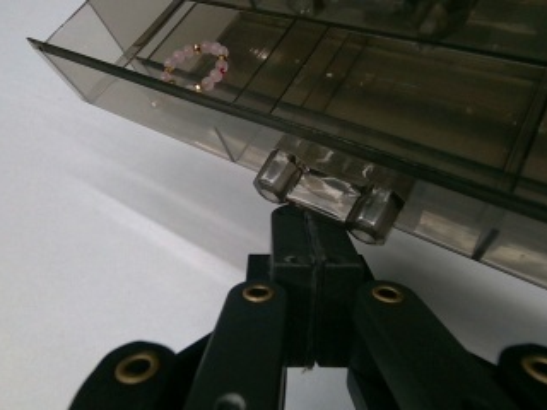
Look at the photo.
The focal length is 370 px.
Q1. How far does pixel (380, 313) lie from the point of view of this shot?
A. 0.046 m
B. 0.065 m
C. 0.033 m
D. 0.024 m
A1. B

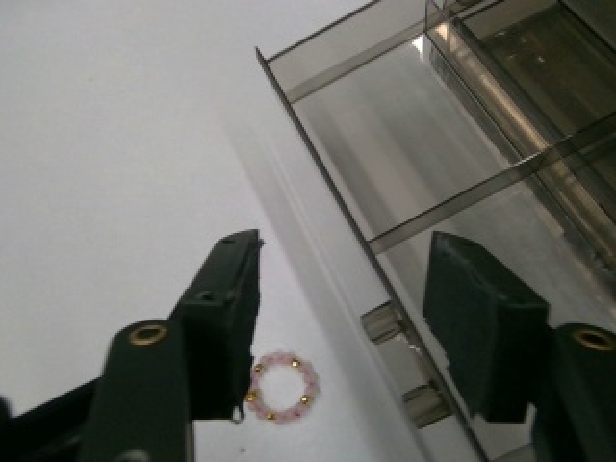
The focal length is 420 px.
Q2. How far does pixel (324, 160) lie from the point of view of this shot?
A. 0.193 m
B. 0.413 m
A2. A

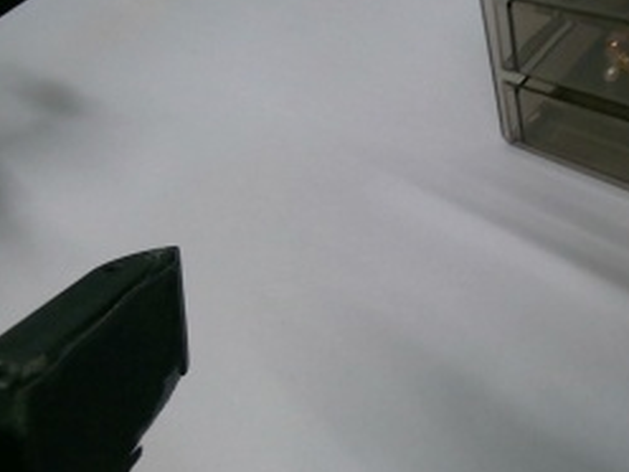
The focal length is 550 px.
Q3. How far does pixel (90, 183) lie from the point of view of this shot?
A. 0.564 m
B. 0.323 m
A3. B

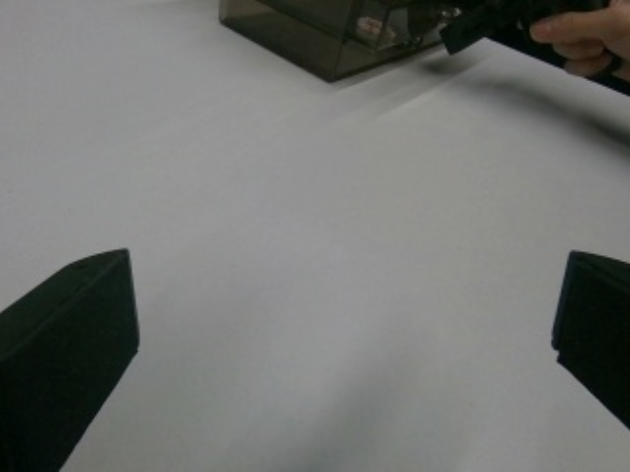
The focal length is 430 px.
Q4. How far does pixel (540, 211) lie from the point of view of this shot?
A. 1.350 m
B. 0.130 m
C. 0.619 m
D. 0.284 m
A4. D

